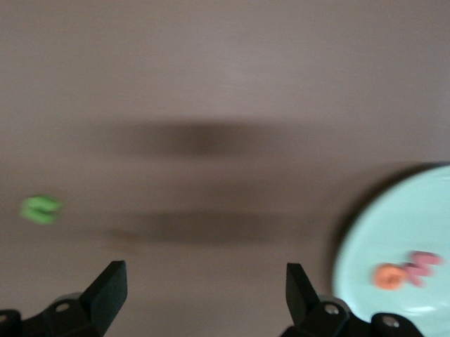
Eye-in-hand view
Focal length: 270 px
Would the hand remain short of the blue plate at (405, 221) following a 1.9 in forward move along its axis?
Yes
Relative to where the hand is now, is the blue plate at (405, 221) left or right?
right
